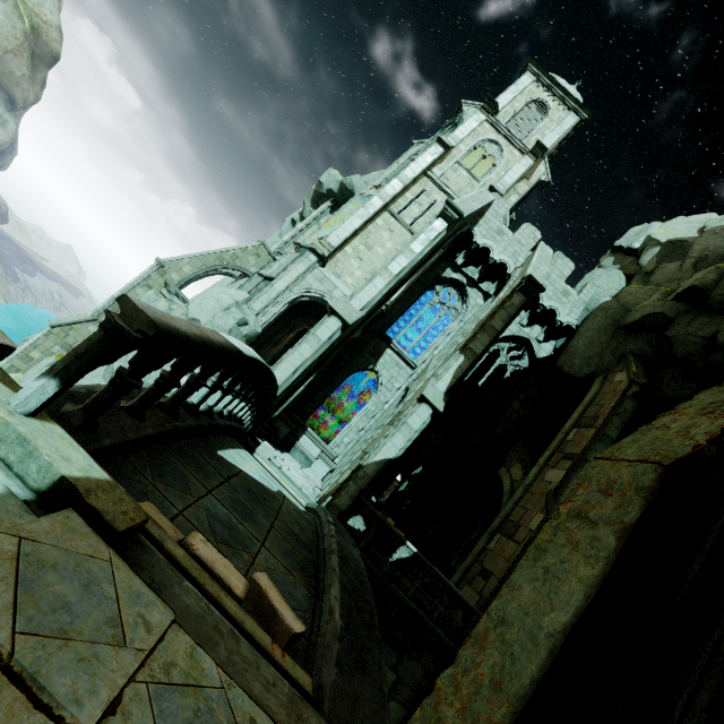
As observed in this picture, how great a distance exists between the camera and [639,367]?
50.3 feet

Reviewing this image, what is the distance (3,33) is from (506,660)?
69038 millimetres

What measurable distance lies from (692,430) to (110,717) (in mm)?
4106

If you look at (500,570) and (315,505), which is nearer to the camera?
(315,505)

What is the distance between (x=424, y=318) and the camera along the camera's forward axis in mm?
25766

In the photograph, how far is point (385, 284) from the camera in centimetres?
1324

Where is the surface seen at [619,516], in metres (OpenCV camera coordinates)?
(1.91, 1.15, 2.69)

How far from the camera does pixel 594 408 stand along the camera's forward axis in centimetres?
1487

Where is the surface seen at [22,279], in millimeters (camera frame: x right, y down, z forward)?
(-49946, -12050, 53188)

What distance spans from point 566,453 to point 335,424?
50.0 ft

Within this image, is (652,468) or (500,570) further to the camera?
(500,570)

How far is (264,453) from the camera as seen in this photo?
440 inches

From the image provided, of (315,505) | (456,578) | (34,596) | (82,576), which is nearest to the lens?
(34,596)

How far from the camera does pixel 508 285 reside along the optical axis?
53.6ft

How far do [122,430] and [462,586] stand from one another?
13.4 metres

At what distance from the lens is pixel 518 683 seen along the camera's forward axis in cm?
233

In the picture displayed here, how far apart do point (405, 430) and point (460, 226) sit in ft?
33.7

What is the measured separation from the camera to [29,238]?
7619 cm

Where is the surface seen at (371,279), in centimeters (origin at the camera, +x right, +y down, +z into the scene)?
(35, -302, 1335)

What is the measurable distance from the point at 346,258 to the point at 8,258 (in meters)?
60.5

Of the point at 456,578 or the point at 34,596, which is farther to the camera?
the point at 456,578

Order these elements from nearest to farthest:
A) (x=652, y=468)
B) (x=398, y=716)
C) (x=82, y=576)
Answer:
(x=82, y=576), (x=652, y=468), (x=398, y=716)

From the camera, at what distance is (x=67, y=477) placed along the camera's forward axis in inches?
87.0
